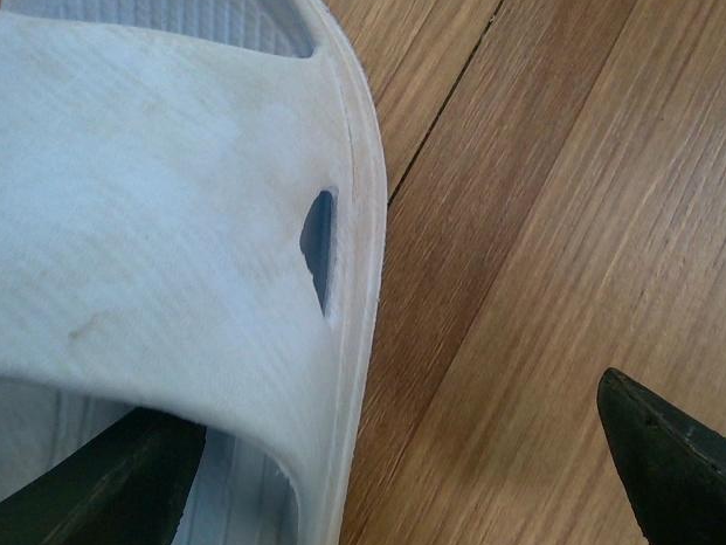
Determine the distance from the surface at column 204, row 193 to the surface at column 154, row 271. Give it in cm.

1.4 cm

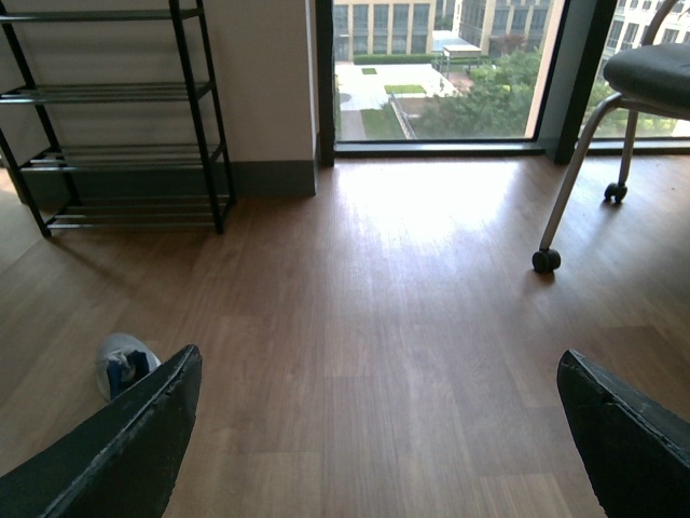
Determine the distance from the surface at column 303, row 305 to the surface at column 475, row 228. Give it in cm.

56.5 cm

